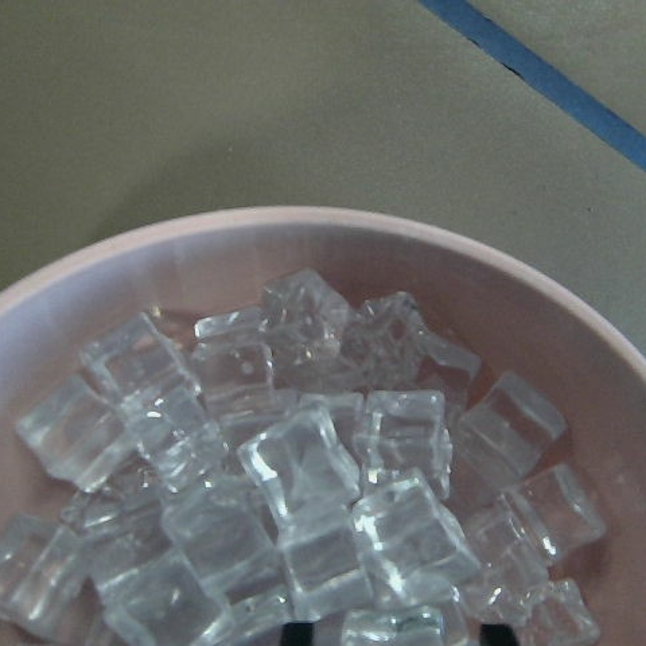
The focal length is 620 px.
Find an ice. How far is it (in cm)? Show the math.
Location: (77, 436)
Opposite edges: (42, 402), (110, 471)
Span in pixels = sqrt((110 - 42)^2 + (471 - 402)^2) = 97 px
True span: about 2.6 cm
Distance = focal length * true span / span in pixels = 620 * 2.6 / 97 = 16.6 cm
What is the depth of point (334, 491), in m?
0.167
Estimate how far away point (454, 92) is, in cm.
22.0
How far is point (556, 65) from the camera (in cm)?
22.2
